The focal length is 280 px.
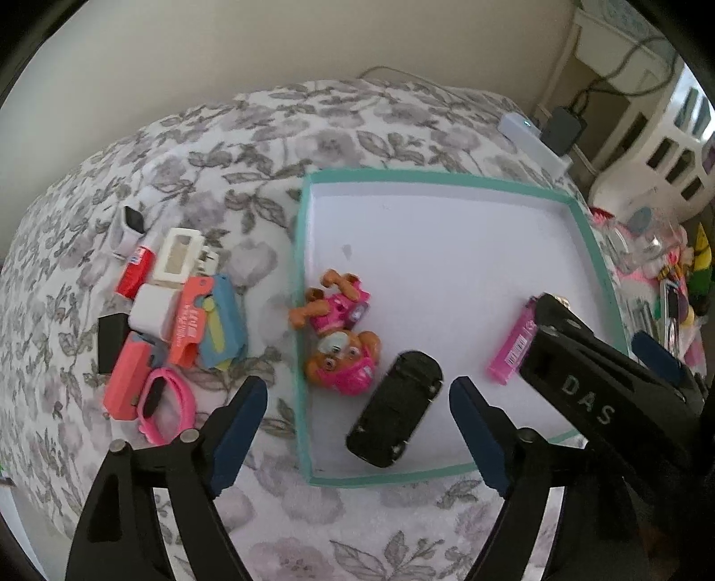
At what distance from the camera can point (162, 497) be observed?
144 millimetres

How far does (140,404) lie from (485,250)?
317 mm

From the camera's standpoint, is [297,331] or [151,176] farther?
[151,176]

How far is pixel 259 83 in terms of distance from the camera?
33.6 cm

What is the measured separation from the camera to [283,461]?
0.541 ft

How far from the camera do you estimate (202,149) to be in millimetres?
270

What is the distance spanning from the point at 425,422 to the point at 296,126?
0.342 meters

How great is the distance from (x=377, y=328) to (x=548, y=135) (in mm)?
342

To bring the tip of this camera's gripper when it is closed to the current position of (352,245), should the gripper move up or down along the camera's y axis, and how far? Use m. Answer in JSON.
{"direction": "up", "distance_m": 0.085}

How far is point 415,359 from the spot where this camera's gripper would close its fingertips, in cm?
5.1

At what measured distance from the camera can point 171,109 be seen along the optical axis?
323 millimetres

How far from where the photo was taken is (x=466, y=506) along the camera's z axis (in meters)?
0.152

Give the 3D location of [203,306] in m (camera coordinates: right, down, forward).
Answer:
(-0.115, 0.000, 0.184)

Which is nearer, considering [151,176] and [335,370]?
[335,370]

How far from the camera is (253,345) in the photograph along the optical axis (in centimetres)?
19.3

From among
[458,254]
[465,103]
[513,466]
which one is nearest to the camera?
[513,466]

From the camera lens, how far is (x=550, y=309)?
0.376 ft

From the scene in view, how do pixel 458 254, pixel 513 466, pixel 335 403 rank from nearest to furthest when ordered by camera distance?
pixel 513 466, pixel 335 403, pixel 458 254

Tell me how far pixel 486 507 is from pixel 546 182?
1.209 feet

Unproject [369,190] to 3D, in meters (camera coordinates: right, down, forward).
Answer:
(0.012, -0.105, 0.232)

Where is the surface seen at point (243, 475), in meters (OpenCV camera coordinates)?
(-0.082, 0.121, 0.159)

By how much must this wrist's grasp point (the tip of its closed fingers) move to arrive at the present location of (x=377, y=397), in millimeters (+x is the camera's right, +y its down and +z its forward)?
(13, 19, 27)

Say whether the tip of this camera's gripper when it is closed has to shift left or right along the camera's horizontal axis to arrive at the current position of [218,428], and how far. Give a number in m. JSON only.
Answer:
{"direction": "left", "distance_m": 0.043}

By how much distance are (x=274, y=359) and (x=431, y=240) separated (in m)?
0.158

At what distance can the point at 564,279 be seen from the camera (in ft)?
0.709

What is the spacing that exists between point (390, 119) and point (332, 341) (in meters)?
0.294

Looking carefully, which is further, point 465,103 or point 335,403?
point 465,103
